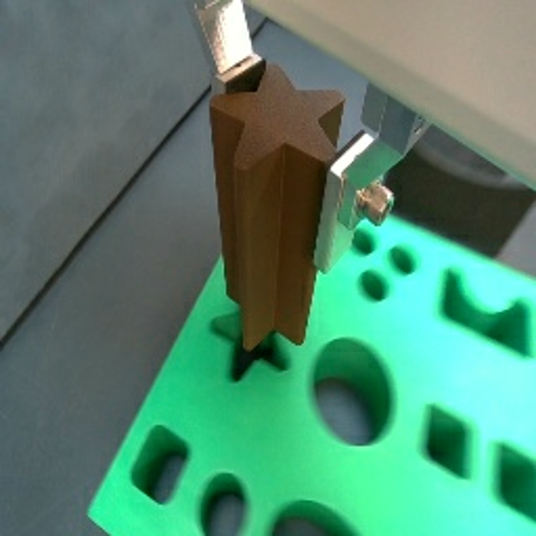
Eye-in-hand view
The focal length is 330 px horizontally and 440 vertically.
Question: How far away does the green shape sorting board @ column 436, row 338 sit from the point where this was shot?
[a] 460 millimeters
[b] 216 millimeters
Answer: b

